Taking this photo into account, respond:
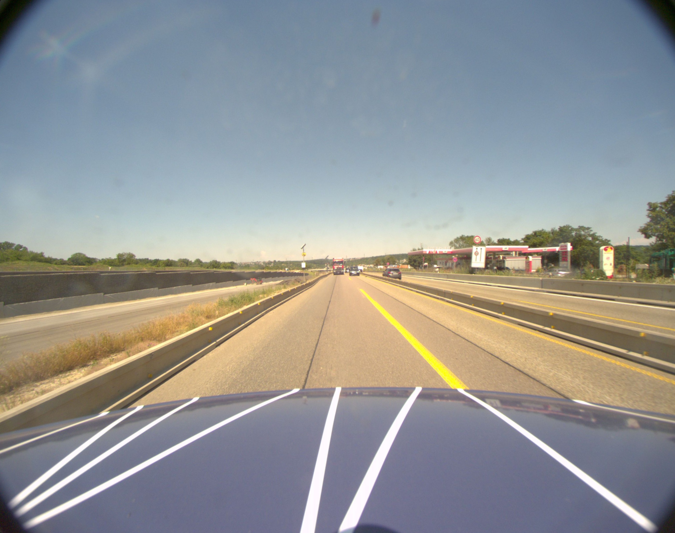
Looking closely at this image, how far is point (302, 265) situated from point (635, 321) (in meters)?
17.7

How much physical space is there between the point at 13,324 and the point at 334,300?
97.9 ft

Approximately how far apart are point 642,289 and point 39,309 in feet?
162

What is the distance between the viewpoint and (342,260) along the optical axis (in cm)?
5588

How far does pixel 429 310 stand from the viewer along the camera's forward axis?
343 inches

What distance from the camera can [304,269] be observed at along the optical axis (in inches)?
796

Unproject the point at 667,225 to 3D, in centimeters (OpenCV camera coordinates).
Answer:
(3142, -414, 2269)

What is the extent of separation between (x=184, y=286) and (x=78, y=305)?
2061 centimetres

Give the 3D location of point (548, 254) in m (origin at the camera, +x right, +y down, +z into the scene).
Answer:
(56.15, -3.88, 63.38)

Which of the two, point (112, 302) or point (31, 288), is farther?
point (112, 302)

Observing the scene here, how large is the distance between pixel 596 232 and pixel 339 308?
7768 cm

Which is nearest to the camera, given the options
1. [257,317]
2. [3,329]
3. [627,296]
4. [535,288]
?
[257,317]

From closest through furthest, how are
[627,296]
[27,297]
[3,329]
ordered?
[627,296]
[3,329]
[27,297]

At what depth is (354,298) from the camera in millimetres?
12259

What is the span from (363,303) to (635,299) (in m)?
10.6

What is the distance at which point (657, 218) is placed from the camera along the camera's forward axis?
2368 cm

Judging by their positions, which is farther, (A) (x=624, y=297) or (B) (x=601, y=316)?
(A) (x=624, y=297)

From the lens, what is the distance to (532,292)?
1381cm

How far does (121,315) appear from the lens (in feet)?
73.1

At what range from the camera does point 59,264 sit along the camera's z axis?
7686cm

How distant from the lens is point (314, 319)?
7.68 metres

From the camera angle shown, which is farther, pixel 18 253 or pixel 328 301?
pixel 18 253

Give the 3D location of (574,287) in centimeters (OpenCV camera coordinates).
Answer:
(1162, 93, 1169)
